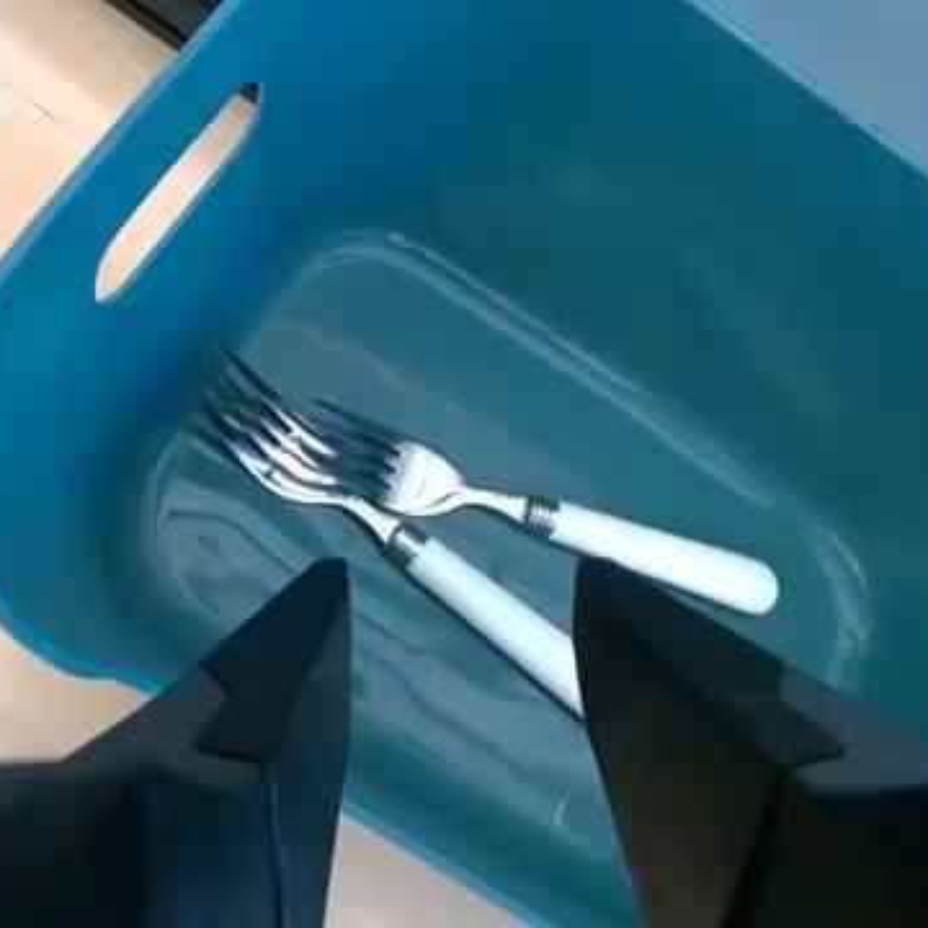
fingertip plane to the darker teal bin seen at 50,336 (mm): 62
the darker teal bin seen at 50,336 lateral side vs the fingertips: left
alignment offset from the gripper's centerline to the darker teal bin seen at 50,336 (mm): 73 left / 22 up
